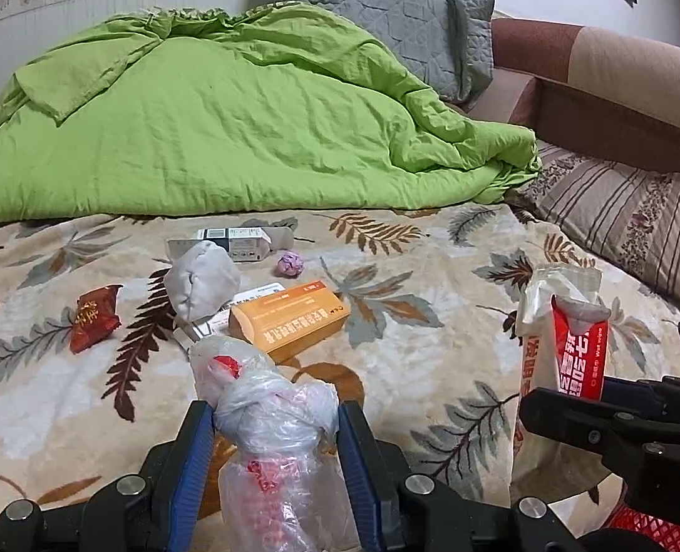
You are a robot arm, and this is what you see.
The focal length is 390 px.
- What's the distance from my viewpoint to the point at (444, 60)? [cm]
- 95.2 cm.
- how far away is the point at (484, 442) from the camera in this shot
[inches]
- 9.7 in.
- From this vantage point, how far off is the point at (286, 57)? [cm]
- 75.6 cm.
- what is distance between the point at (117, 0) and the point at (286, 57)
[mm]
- 469 mm.
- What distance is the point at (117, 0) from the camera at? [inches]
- 25.7 in.
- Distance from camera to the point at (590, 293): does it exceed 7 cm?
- Yes.
